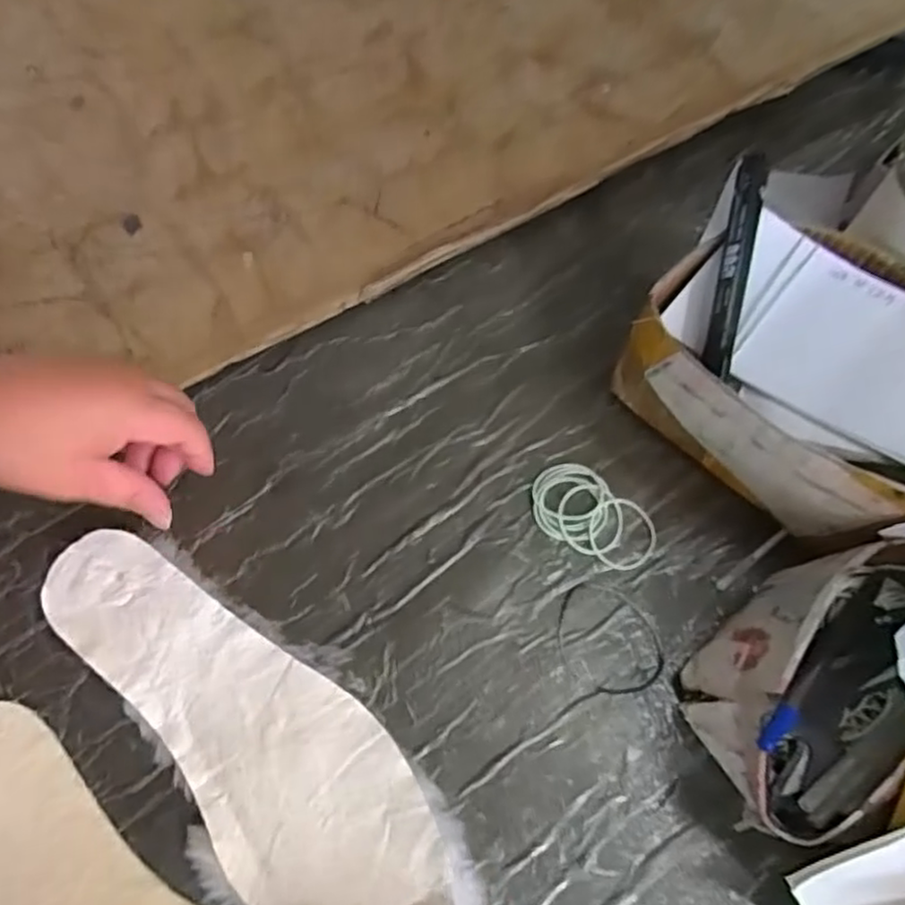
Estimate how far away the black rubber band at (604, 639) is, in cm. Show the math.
Edge pixels: (610, 585), (610, 697)
True span ≈ 6.2 cm
Span in pixels = 697 - 585 = 112 px
Focal length ≈ 700 px
Depth = focal length * true span / span in pixels = 700 * 6.2 / 112 = 38.8 cm
